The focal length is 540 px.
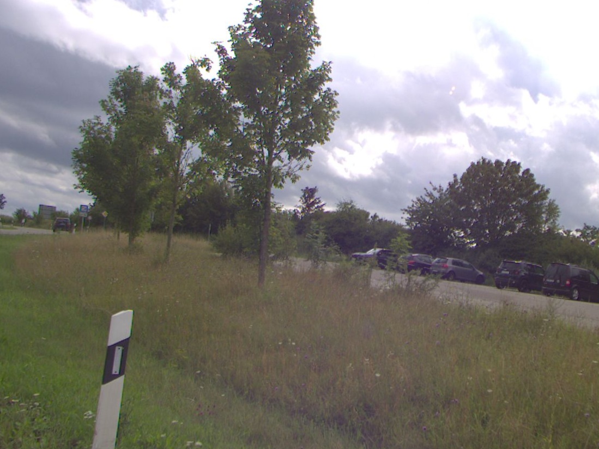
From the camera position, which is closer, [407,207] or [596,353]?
[596,353]

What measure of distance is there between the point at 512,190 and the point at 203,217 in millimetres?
40261

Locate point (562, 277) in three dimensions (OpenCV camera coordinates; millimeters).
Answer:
(13419, 2554, 25860)

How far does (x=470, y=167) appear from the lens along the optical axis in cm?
4454

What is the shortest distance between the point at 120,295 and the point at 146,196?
41.3 feet

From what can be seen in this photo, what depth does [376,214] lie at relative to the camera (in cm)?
5653

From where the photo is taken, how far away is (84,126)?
23.5m

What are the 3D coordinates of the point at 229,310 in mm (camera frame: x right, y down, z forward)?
(-1245, 1510, 9919)

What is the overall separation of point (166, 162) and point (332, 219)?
37878 millimetres

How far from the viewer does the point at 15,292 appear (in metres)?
11.5

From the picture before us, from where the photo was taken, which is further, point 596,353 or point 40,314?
point 40,314

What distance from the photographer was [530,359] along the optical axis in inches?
230

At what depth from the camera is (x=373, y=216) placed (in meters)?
56.4

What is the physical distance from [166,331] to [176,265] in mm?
7250

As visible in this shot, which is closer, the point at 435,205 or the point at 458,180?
the point at 458,180

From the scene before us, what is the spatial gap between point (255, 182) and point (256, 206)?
680 mm

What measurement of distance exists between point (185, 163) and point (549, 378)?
14.4 meters

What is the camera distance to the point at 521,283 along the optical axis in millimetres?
27967

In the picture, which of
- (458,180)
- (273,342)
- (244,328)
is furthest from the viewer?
(458,180)

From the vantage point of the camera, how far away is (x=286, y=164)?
12.5 meters

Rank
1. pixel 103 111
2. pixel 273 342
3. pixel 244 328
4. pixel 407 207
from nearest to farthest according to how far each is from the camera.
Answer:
pixel 273 342, pixel 244 328, pixel 103 111, pixel 407 207

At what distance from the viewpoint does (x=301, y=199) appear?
7046 cm

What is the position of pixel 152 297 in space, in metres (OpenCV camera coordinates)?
(-2.79, 1.38, 10.84)
